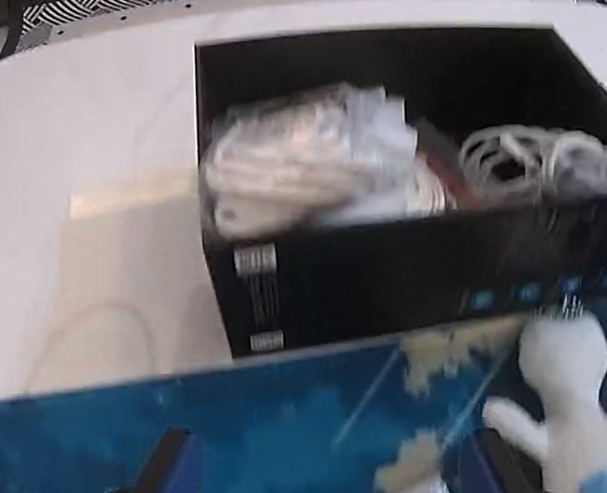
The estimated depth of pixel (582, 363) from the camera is 20 cm.
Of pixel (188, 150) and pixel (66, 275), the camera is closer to pixel (66, 275).
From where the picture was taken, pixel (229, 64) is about 24 cm away.
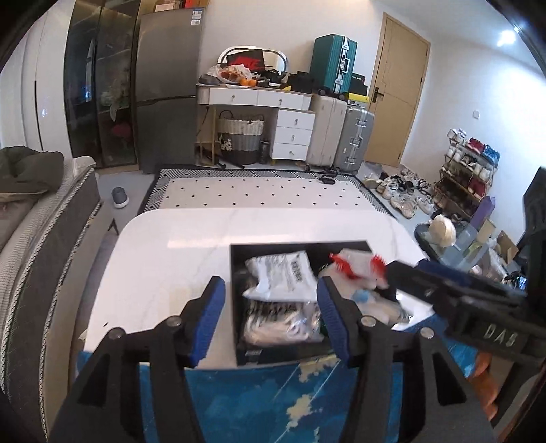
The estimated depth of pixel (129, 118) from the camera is 131 cm.
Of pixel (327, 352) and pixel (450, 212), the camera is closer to pixel (327, 352).
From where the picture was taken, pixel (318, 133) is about 175 cm away.
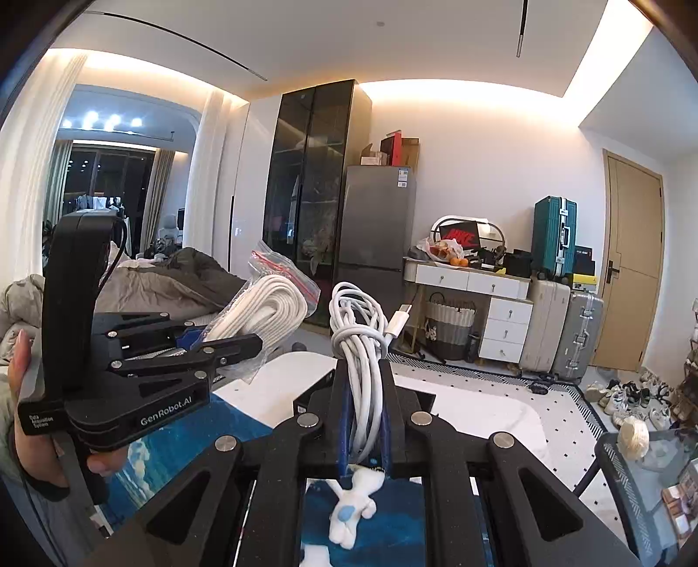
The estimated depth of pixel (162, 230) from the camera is 295 cm.
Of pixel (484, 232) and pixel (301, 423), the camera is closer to pixel (301, 423).
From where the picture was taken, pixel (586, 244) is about 176 cm away.
